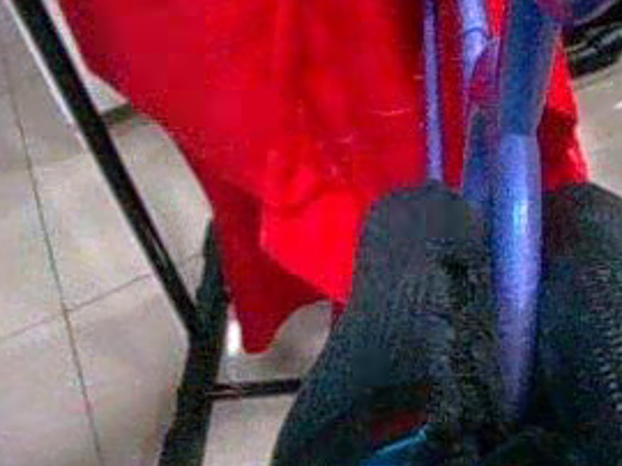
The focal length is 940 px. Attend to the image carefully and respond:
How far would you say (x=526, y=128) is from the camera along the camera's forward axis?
7.8 centimetres

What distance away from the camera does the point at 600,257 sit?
0.073 metres

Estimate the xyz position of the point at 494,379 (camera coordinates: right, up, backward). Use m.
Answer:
(0.013, -0.010, -0.065)

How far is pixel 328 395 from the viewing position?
66 mm

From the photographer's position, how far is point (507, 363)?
0.226ft

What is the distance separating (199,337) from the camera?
1091 millimetres

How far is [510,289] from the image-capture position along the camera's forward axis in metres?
0.073

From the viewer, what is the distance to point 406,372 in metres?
0.064

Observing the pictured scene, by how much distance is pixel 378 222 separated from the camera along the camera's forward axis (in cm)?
8.0

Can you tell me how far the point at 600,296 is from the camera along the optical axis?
0.069 metres

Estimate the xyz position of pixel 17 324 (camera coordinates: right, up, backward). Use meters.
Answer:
(-0.369, -0.112, -1.250)

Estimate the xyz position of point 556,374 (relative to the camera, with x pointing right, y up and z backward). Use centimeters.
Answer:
(1.8, -1.0, -6.6)
